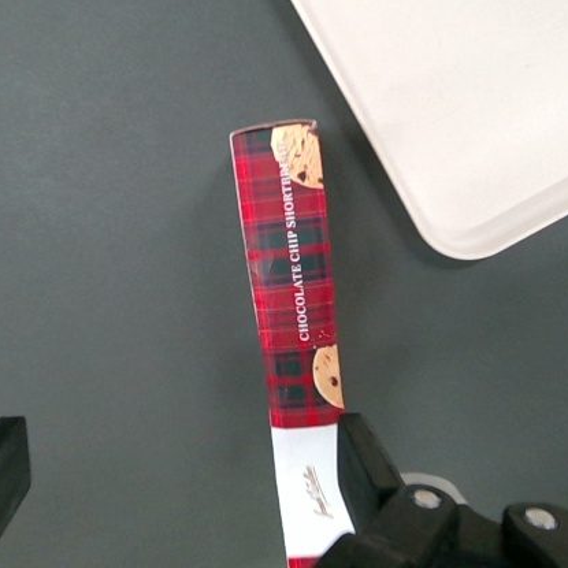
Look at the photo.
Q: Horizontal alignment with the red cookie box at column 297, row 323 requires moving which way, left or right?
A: right
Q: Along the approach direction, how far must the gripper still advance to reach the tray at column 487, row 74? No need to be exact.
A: 165 millimetres
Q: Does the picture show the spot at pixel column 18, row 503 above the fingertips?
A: no
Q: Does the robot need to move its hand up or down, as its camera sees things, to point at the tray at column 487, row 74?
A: up
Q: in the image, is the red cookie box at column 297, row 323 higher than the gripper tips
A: yes
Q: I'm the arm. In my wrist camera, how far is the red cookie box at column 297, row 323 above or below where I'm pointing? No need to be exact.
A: up: 2 millimetres
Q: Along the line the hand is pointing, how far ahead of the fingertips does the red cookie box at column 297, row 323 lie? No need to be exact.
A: 86 millimetres
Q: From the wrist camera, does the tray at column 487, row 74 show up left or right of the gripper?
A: right
